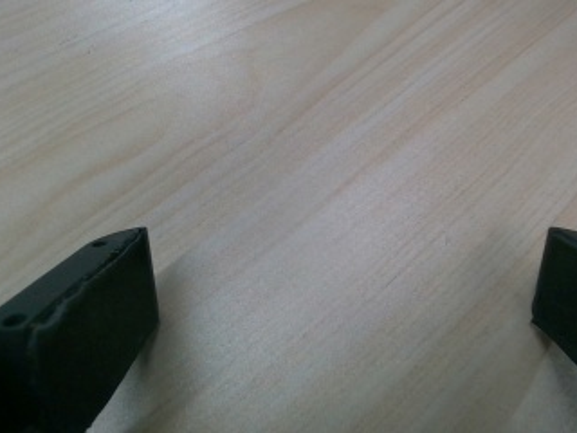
- more distant of the surface at (437, 253) / the surface at (339, 116): The surface at (339, 116).
- camera-to-surface at (265, 139) distance: 12.6cm.
- the surface at (244, 347) depth: 9.8cm.
- the surface at (321, 64) camera distance: 14.0cm.
- depth of the surface at (220, 166): 12.2cm.
- sensor-to-surface at (36, 119) distance: 13.3cm.
